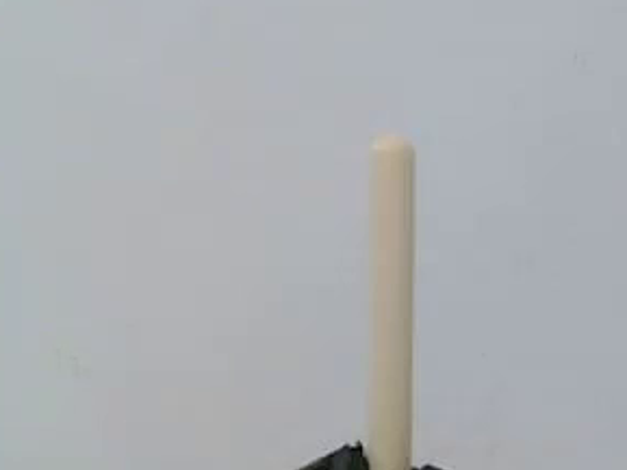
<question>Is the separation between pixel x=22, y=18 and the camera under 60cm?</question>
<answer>Yep</answer>
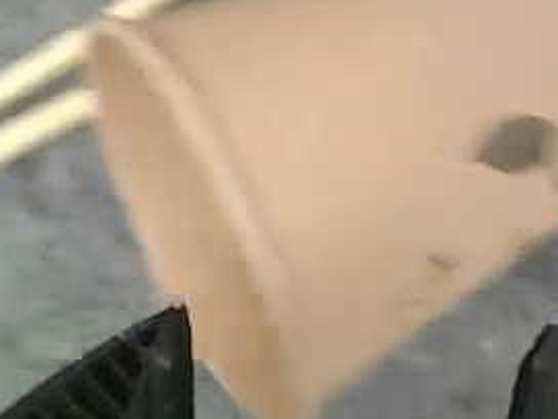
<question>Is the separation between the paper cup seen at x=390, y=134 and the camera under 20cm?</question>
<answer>Yep</answer>
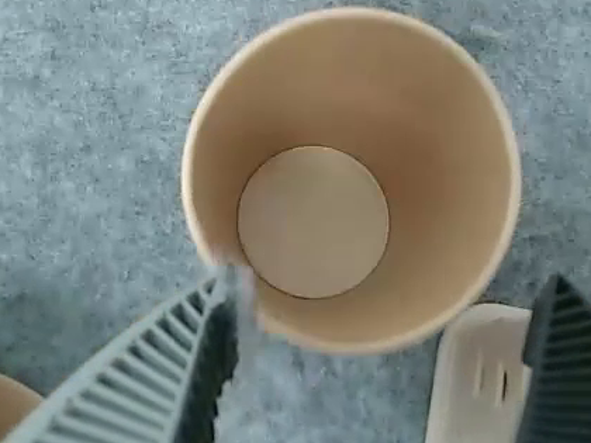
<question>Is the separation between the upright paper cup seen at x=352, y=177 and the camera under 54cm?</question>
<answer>Yep</answer>
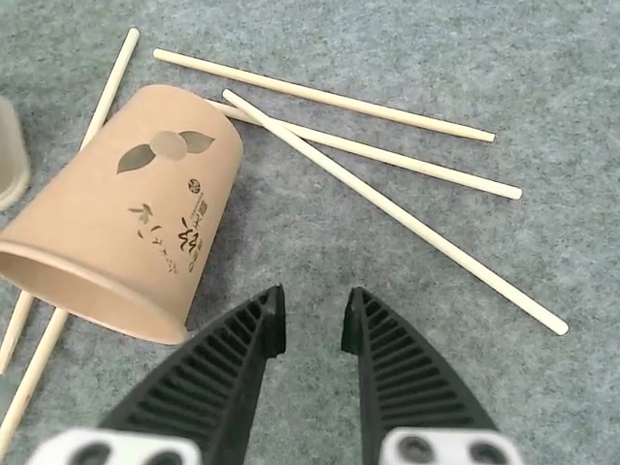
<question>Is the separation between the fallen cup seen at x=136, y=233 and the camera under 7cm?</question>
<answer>Nope</answer>
